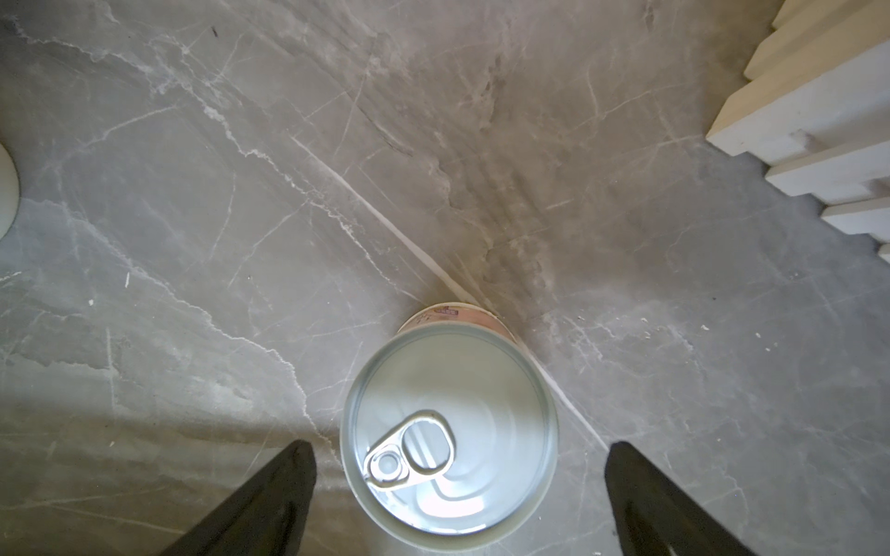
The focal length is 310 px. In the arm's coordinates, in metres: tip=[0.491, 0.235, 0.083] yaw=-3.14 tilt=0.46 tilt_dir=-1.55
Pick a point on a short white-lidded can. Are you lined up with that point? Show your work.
Short white-lidded can: at (449, 427)
Where the gripper would land: (456, 433)
Gap right in the image: about -0.002 m
Gap up in the image: about 0.002 m
Image right, in the arm's axes = (cos(yaw), sin(yaw)) = (cos(-3.14), sin(-3.14)) = (-1.000, -0.002)
Image up, in the arm's axes = (-sin(yaw), cos(yaw)) = (0.002, -1.000)
Move = gap right * image right + gap up * image up = -0.002 * (-1.000, -0.002) + 0.002 * (0.002, -1.000) = (0.002, -0.002) m
Target = tip + move = (0.491, 0.235) + (0.002, -0.002) = (0.493, 0.233) m
Length of the move = sqrt(0.002^2 + (-0.002)^2) = 0.003 m
Lined up (within 0.02 m)? 0.003 < 0.02, so yes
